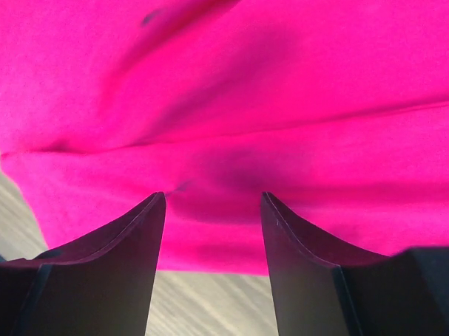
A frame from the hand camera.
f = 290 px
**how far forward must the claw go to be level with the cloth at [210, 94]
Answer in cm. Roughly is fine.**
4cm

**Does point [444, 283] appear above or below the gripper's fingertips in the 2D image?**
below

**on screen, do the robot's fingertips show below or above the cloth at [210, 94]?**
below

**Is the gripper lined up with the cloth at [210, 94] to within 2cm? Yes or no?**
no

